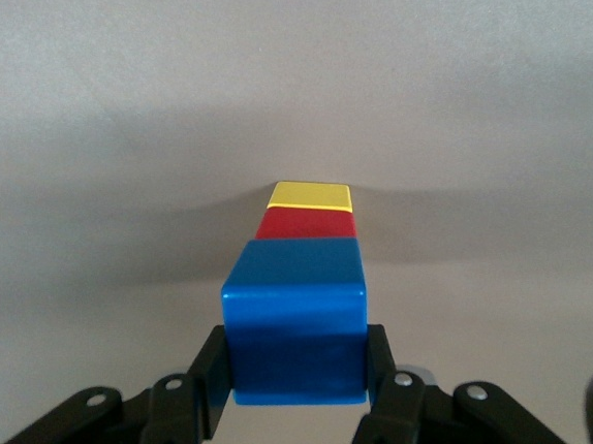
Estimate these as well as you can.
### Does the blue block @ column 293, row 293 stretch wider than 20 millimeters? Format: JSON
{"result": true}

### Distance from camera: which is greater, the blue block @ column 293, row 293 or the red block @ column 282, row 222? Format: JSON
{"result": "red block"}

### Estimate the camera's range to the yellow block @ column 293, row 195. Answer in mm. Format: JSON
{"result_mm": 245}

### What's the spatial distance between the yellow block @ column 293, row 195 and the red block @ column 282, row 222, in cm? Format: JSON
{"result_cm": 4.2}

